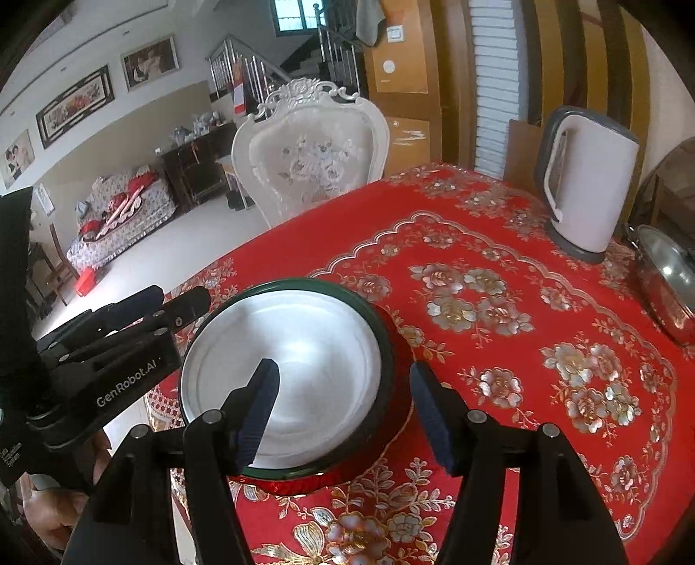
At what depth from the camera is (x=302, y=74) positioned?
9.040 feet

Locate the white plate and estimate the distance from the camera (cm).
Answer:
(304, 348), 22.4 cm

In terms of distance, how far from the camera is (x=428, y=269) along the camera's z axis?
1.131 feet

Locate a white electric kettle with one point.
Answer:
(587, 183)

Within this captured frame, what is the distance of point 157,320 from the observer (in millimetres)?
111

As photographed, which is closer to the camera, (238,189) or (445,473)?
(445,473)

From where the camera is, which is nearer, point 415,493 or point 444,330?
point 415,493

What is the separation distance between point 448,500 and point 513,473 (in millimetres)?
62

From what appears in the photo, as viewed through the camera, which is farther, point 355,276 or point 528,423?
point 355,276

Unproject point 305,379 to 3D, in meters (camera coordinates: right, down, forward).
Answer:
(-0.032, 0.070, 0.214)

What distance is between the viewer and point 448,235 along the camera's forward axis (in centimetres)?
39.7

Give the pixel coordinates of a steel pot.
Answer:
(669,270)

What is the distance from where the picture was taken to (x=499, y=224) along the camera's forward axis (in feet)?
1.336

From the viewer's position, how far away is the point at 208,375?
0.617ft

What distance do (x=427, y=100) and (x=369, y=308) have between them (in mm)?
1036

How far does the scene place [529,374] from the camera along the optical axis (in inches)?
8.60

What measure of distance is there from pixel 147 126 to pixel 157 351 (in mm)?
3978

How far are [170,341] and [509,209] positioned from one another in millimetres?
563

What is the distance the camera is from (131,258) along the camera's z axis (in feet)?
7.050

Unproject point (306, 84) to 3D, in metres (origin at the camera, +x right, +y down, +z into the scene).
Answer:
(-0.113, -0.622, 0.609)

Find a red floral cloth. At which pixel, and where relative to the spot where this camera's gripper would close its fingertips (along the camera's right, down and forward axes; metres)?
(500,330), offset (0.173, 0.003, 0.133)
